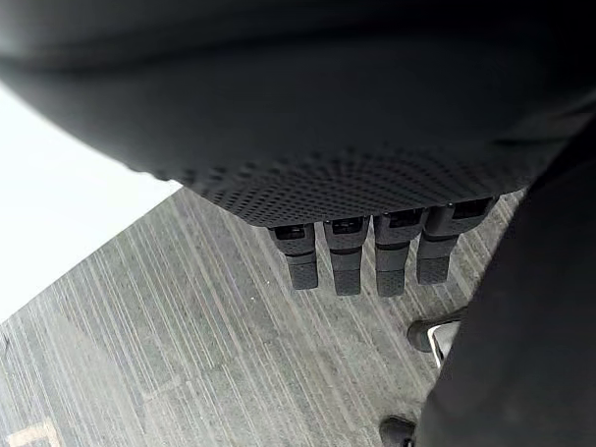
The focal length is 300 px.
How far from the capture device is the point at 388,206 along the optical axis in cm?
9.3

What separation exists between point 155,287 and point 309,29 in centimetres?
82.9

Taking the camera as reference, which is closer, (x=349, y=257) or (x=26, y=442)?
(x=349, y=257)

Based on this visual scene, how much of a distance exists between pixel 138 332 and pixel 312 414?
491mm

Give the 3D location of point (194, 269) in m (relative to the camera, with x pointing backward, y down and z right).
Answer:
(-0.732, 0.113, -0.250)

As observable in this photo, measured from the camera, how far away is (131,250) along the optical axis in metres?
0.773

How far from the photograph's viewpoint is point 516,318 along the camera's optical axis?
0.211ft

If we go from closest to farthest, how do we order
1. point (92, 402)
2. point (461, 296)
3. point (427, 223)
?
point (427, 223) < point (461, 296) < point (92, 402)

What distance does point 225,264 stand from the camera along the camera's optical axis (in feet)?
2.328

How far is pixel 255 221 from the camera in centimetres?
10.5

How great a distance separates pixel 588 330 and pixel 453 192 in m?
0.043

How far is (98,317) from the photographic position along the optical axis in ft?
2.679

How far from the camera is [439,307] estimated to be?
0.587m

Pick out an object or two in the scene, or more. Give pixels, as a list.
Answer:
- floor (178, 332)

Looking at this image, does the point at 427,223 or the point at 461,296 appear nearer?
the point at 427,223

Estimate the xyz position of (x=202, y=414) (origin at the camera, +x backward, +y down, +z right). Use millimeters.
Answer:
(-764, 493, -246)

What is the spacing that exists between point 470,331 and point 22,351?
4.073 ft

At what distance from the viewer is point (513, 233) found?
0.235 ft
